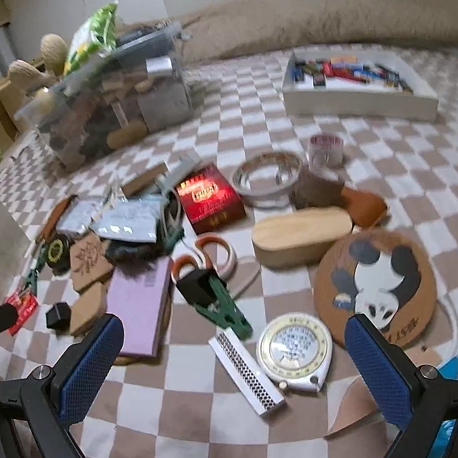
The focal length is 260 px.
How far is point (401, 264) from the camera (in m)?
0.169
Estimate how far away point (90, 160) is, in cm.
49.9
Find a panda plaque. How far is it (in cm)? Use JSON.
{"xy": [377, 283], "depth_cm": 16.9}
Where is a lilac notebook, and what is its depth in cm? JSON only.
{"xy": [140, 313], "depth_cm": 20.7}
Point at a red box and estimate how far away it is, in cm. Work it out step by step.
Position in the image: (209, 199)
Edges: (184, 210), (233, 187)
Span in pixels = √((233 − 184)² + (210 − 187)²) = 54 px
Physical span ≈ 5.6 cm
Distance = focal length × physical span ÷ span in pixels = 260 × 5.6 ÷ 54 = 27.0 cm
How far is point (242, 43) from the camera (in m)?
0.696
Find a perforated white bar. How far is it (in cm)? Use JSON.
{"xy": [248, 373], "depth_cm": 15.3}
